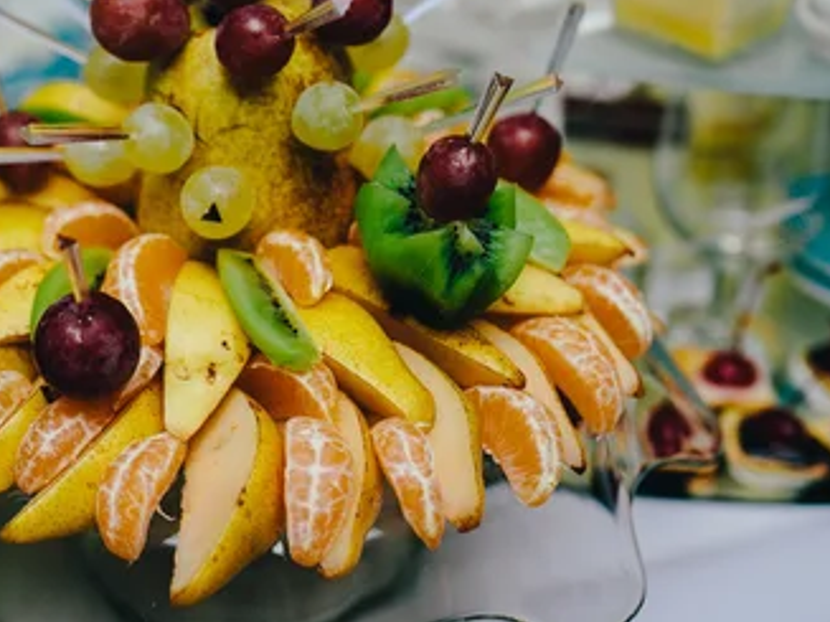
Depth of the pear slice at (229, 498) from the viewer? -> About 23.8 in from the camera.
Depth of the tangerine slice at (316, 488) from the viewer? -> About 23.6 in from the camera.
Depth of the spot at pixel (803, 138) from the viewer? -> About 36.5 in from the camera.
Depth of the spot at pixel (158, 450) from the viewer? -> About 24.2 in from the camera.
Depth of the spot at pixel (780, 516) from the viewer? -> About 28.5 in from the camera.
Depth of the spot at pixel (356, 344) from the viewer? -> About 25.1 in from the camera.
